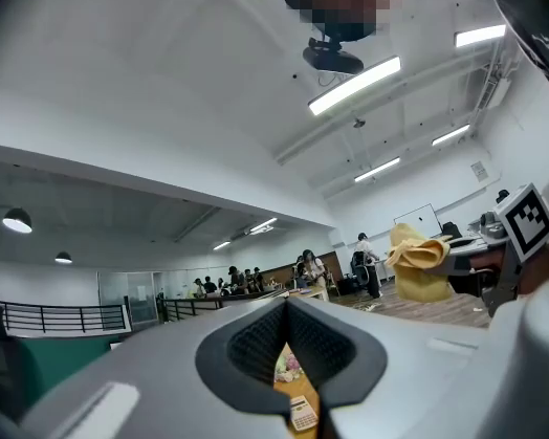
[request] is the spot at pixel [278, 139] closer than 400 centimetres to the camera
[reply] Yes.
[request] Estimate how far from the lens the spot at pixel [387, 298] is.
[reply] 283.5 centimetres.
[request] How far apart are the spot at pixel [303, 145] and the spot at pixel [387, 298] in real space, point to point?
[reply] 387.3 centimetres.
